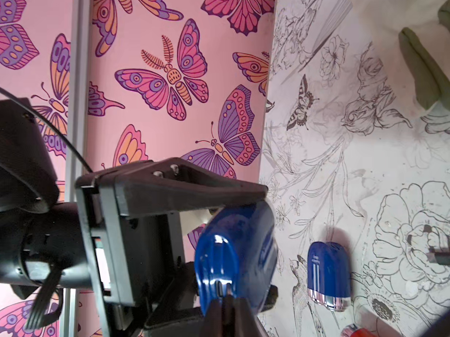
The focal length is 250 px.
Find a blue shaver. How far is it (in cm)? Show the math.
Position in the image: (327, 256)
Edge pixels: (307, 277), (349, 276)
Apparent size = sqrt((349 - 307)**2 + (277 - 276)**2) = 42 px
Actual size ~ 4.8 cm
Distance = focal length * actual size / apparent size = 250 * 4.8 / 42 = 28.6 cm
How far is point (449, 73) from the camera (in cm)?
19.2
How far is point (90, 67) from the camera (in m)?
0.52
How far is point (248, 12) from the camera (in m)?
0.60
